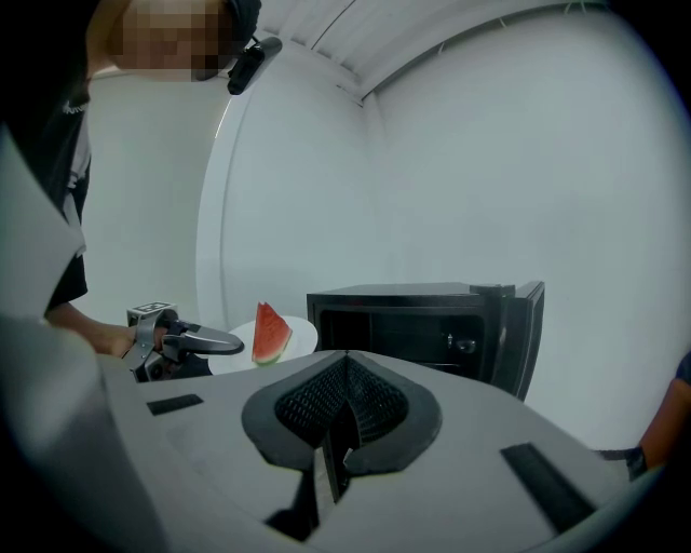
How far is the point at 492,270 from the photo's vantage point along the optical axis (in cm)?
61.4

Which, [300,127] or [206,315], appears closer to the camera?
[206,315]

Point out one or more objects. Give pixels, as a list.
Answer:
- fridge door (525, 335)
- watermelon (269, 333)

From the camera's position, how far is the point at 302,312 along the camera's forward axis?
771 millimetres

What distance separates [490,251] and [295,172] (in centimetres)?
105.7

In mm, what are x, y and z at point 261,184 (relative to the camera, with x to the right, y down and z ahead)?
(-410, -432, 673)

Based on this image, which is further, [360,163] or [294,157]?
[360,163]

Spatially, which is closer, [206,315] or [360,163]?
[206,315]

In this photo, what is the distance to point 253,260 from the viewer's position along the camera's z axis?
0.648 meters

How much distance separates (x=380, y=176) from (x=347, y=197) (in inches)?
11.45

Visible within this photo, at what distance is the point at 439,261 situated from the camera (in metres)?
0.802

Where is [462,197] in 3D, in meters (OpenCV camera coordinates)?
(0.569, -0.380, 0.664)

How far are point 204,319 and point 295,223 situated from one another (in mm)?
589

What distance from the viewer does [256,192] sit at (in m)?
0.659

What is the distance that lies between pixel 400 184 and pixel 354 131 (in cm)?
66.1

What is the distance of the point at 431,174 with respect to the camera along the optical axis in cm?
75.9

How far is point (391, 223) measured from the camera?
0.983 m

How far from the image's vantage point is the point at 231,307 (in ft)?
1.909
